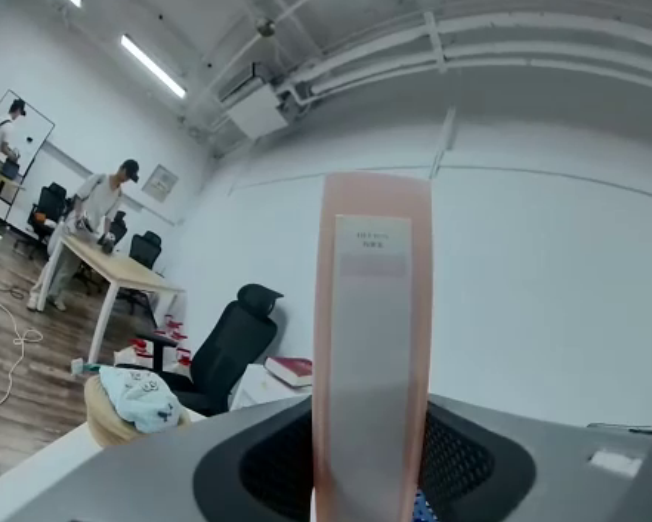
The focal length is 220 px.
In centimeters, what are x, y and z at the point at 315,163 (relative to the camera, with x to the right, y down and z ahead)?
(-10.7, -86.1, 193.0)

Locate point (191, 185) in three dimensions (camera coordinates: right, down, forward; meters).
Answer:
(-2.598, -1.457, 4.043)

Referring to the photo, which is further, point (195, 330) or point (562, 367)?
point (195, 330)

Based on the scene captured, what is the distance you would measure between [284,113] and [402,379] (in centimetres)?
282.2

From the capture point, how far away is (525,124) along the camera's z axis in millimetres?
932

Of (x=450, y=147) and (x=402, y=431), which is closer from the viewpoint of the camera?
(x=402, y=431)

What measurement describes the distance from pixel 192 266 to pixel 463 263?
2752mm

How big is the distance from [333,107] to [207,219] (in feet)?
6.96

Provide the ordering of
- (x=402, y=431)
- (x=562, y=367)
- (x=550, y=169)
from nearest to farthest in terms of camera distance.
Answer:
(x=402, y=431) → (x=562, y=367) → (x=550, y=169)

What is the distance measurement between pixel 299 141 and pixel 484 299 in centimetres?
245.9

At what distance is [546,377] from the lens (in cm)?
46.1

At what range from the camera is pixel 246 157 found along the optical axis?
10.745ft

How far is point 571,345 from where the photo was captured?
44.8 centimetres

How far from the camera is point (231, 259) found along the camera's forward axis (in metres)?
2.00

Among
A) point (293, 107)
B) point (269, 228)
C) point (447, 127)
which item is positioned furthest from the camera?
point (293, 107)

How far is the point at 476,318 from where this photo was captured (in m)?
0.70

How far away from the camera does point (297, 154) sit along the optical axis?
7.377 ft

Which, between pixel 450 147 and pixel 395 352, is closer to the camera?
pixel 395 352

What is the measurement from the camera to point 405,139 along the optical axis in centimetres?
144.9

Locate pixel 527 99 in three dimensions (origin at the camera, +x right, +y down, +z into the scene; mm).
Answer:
(1302, -1169, 988)

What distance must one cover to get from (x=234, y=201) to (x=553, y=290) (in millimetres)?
2943

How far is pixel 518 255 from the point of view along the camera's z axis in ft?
2.28

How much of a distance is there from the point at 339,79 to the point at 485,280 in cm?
175.6
